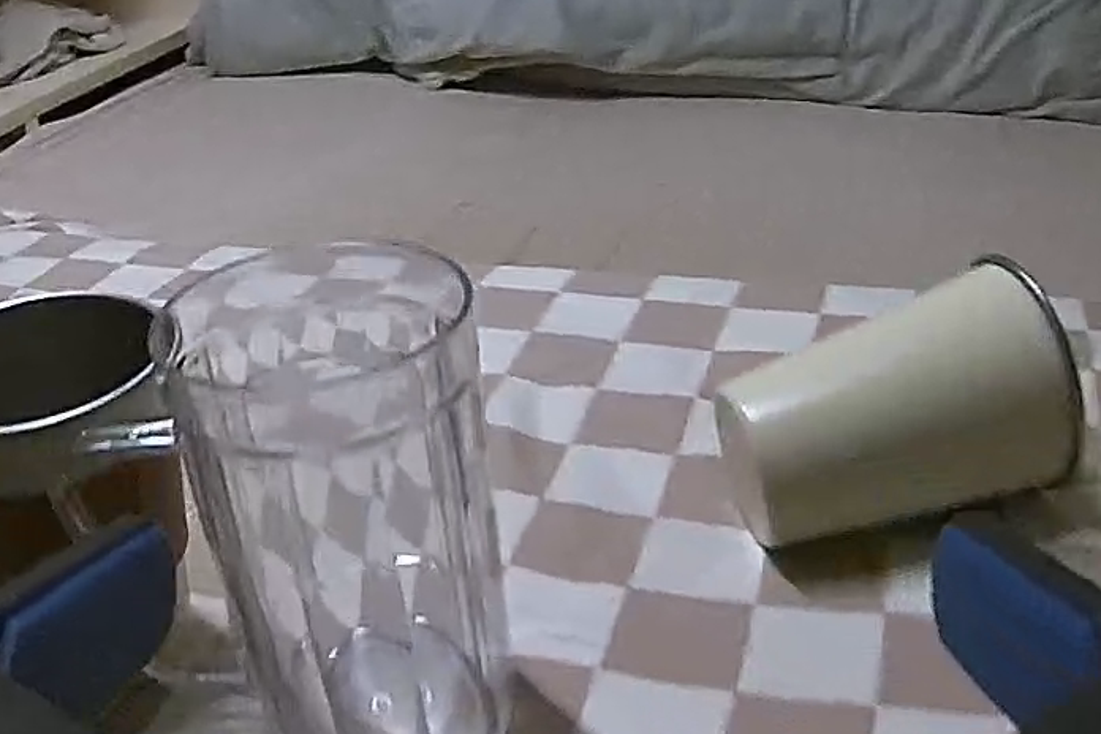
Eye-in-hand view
Pushing it toward the image centre, which direction does the cream paper cup go: right or left?
[A] right
[B] left
B
Is the cream paper cup neither right of the centre nor in the exact middle of the photo?
[A] yes
[B] no
B
